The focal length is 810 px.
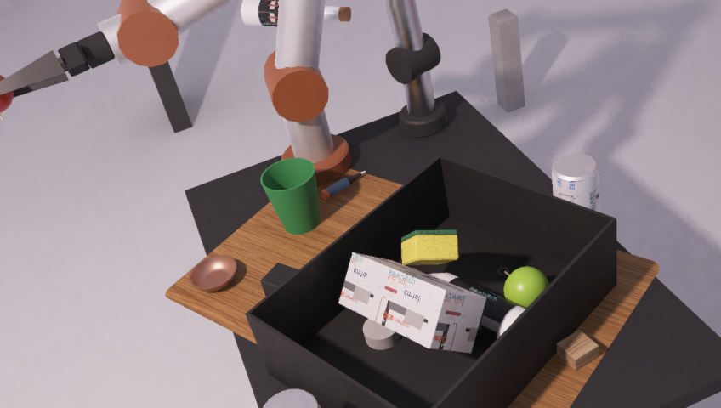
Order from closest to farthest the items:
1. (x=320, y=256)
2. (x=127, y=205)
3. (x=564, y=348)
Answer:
(x=564, y=348) < (x=320, y=256) < (x=127, y=205)

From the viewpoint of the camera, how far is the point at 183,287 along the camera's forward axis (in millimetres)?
1302

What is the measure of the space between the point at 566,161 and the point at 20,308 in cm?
175.1

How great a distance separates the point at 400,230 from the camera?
1226 mm

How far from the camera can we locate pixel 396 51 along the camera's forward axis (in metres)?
1.420

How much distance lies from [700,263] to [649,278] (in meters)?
0.924

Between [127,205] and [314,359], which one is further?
[127,205]

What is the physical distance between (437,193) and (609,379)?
0.398 metres

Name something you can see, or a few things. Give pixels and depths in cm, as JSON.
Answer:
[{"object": "box", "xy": [413, 303], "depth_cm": 99.3}, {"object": "block", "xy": [577, 350], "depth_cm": 102.2}, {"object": "bowl", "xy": [212, 273], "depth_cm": 131.0}, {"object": "cylinder", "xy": [379, 335], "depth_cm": 110.5}]

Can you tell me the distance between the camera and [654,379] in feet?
3.253

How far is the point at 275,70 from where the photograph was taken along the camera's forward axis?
1.360m

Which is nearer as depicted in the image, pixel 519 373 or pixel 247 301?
pixel 519 373

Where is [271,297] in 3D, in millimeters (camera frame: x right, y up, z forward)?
(-117, -123, 1068)

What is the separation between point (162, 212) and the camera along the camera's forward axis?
8.391 feet

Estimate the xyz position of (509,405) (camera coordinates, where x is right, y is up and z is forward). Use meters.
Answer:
(0.185, -0.249, 1.002)

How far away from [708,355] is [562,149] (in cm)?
146.5

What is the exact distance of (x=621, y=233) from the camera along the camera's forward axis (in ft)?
6.828

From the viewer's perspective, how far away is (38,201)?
2.754m
